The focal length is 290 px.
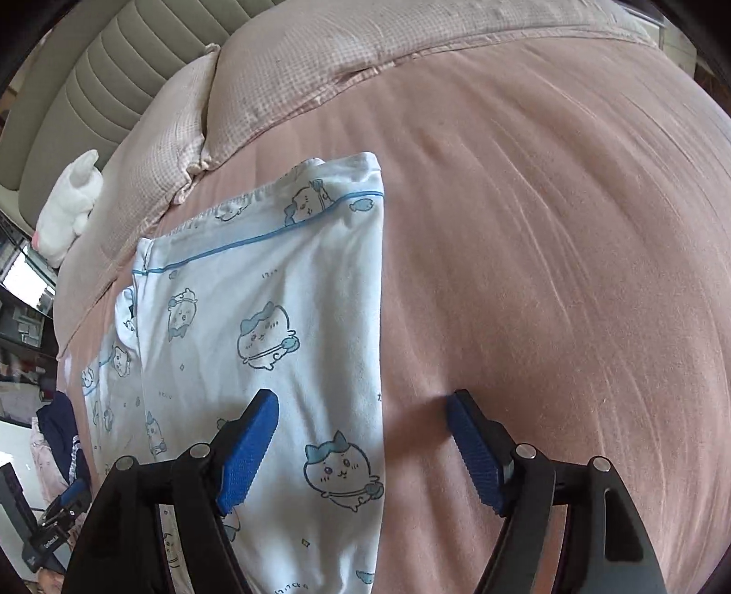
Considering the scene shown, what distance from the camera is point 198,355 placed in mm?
166

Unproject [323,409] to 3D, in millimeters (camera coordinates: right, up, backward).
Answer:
(-20, -52, -126)

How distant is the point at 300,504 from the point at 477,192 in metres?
0.188

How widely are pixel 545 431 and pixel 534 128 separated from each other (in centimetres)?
17.9

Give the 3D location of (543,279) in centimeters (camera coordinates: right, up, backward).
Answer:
(8.2, 0.9, -11.4)

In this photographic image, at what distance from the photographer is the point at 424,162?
16.1 cm

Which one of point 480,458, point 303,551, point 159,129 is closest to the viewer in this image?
point 480,458

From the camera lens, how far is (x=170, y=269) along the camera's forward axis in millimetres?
213

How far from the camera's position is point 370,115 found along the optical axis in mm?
199

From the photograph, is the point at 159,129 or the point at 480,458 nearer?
the point at 480,458

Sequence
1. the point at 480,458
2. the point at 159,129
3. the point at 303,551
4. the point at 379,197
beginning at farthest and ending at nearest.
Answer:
the point at 159,129, the point at 379,197, the point at 303,551, the point at 480,458

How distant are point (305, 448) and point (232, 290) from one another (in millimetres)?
112

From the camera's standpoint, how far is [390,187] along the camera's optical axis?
16.4 cm

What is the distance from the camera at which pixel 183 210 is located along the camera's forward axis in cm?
26.5

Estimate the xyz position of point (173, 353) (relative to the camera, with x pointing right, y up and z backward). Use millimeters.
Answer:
(-144, -40, -176)

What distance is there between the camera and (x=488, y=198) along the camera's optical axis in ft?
0.451

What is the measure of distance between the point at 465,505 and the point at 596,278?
120 mm

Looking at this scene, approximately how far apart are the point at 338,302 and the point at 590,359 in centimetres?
12.4

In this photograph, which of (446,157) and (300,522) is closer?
(300,522)

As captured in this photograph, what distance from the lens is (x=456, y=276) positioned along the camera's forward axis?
13.1cm

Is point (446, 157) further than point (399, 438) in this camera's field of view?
Yes

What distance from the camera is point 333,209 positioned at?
16.6 centimetres

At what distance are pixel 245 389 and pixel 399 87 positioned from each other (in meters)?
0.262
